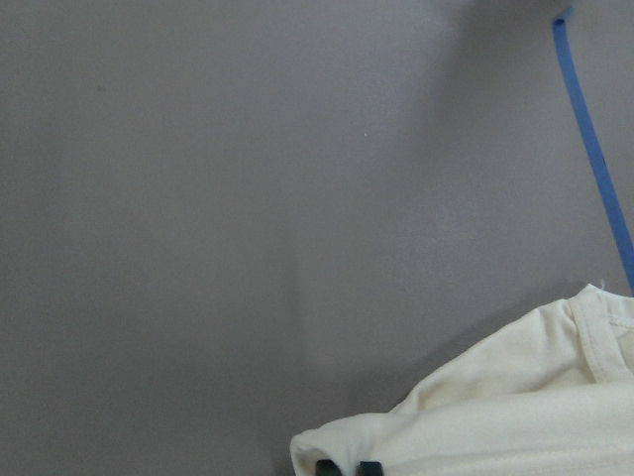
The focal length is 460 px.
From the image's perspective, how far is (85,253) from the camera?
0.214 m

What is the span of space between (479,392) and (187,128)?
19.5cm

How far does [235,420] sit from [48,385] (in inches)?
3.15

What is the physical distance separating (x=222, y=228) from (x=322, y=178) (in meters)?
0.059

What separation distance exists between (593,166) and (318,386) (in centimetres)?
20.4

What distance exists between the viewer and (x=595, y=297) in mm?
236

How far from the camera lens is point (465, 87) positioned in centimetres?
27.6

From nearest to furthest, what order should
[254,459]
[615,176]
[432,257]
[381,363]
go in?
[254,459]
[381,363]
[432,257]
[615,176]

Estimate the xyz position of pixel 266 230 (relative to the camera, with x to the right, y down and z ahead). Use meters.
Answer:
(-0.025, -0.005, 0.229)

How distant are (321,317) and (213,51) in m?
0.163

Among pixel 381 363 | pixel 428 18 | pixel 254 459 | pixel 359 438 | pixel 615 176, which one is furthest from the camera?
pixel 428 18

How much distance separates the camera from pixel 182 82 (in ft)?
0.828

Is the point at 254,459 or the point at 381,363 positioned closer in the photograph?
the point at 254,459

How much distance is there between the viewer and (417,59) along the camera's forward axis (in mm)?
279

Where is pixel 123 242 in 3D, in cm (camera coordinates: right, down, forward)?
(-9.2, 0.1, 21.8)

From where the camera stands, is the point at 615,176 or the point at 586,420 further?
the point at 615,176

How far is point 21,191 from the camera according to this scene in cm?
22.0

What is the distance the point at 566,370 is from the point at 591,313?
34mm

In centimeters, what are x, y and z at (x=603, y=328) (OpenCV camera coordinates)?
(14.4, 4.4, 23.1)

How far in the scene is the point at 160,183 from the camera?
231 millimetres

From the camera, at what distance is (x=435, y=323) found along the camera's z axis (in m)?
0.223

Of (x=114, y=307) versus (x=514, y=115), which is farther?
(x=514, y=115)

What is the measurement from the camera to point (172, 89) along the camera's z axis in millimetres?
250
